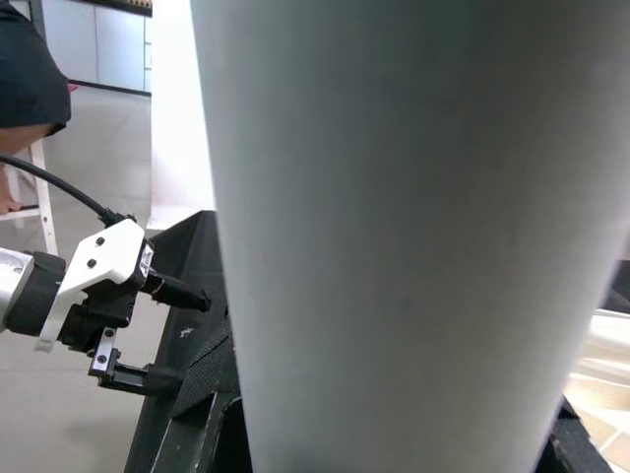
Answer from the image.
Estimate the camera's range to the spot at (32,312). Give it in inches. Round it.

approximately 10in

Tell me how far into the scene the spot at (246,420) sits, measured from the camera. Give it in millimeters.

approximately 65mm

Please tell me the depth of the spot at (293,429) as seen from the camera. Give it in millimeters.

approximately 60mm

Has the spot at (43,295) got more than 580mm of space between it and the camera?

no

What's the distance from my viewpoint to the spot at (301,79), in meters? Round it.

approximately 0.04m

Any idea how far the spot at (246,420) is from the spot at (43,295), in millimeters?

approximately 244mm

